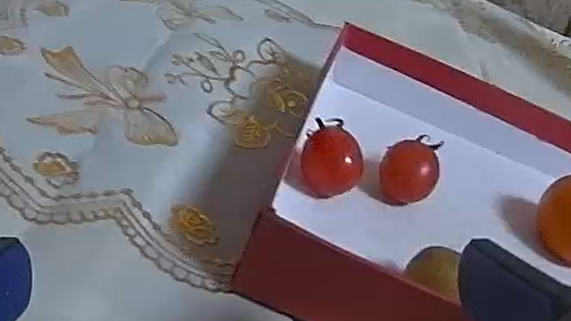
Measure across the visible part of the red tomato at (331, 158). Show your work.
Physical span ≈ 3.0 cm
Opposite edges: (331, 121), (331, 196)
Apparent span = 196 − 121 = 75 px
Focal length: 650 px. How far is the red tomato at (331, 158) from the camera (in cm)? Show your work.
Depth = focal length × physical span ÷ apparent span = 650 × 3.0 ÷ 75 = 26.0 cm
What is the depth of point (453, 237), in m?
0.262
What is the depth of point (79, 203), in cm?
20.9
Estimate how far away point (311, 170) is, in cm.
25.4
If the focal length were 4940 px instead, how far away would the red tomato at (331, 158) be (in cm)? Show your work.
Depth = focal length × physical span ÷ apparent span = 4940 × 3.0 ÷ 75 = 197.6 cm
